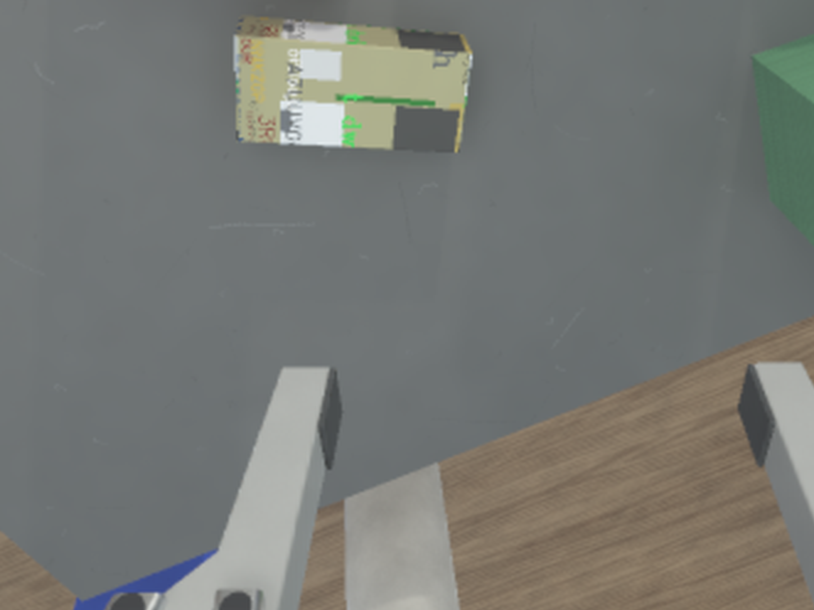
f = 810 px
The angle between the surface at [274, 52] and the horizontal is 2°.
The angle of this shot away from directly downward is 37°.
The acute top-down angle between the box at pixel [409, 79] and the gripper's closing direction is 9°.
